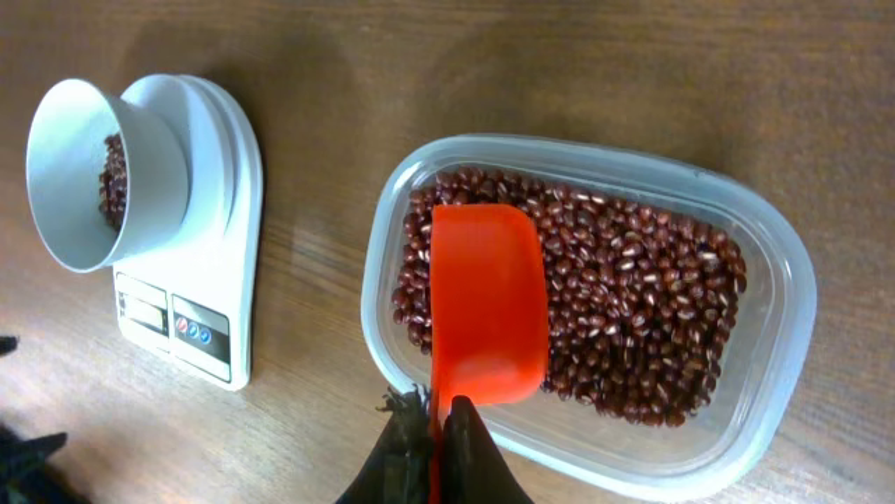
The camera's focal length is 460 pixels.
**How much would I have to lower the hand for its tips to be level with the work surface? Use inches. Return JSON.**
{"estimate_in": 6.3}

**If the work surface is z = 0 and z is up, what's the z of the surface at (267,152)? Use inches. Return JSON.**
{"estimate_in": 0.0}

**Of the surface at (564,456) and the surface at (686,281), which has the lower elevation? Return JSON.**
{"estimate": "surface at (686,281)"}

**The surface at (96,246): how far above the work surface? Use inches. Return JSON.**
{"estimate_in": 2.5}

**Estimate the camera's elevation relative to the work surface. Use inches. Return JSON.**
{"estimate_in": 9.5}

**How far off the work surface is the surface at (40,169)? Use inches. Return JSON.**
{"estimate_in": 3.2}

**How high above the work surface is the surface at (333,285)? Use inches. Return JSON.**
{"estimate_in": 0.0}

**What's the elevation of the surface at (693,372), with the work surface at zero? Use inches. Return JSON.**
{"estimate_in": 1.4}

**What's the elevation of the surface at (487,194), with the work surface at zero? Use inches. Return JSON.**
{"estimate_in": 2.3}

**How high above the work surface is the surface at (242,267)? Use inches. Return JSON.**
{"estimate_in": 0.8}

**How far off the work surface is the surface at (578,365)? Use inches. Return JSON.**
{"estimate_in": 1.4}

